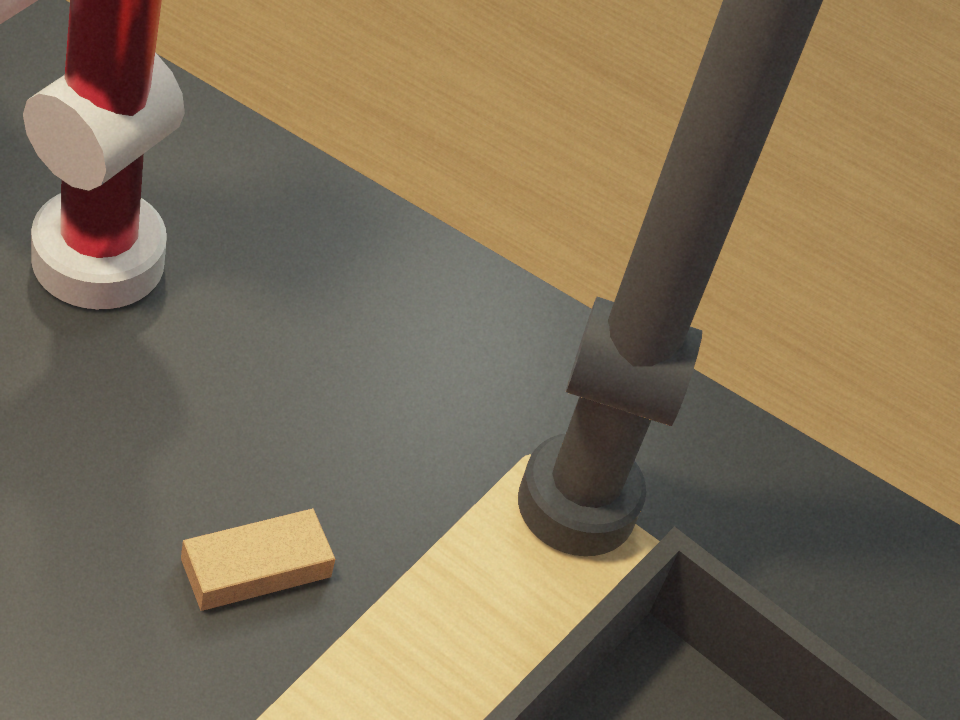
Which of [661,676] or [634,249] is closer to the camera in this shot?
[634,249]

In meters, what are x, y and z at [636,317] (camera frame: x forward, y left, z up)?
(1.057, -0.090, 0.024)

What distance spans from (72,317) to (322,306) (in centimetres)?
17.2

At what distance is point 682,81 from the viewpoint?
2.924 m

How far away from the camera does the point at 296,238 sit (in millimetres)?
1336

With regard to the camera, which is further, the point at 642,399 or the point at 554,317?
the point at 554,317

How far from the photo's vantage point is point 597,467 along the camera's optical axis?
3.784 feet

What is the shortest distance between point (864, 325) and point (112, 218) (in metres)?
1.642

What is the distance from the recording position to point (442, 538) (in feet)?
3.910

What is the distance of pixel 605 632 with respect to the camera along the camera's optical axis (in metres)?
1.095

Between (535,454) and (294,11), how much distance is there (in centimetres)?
178.6

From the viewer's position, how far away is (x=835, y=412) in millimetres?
2536

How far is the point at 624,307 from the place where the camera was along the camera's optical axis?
1.061 metres

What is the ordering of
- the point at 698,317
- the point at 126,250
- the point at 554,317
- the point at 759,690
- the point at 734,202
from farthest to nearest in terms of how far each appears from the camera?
the point at 698,317, the point at 554,317, the point at 126,250, the point at 759,690, the point at 734,202

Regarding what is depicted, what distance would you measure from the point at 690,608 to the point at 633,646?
1.76 inches

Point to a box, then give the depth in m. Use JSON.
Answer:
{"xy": [257, 559], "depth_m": 1.130}

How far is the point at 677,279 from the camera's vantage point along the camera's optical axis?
3.375 feet

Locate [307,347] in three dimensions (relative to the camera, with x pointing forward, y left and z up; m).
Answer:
(1.273, 0.119, 0.009)
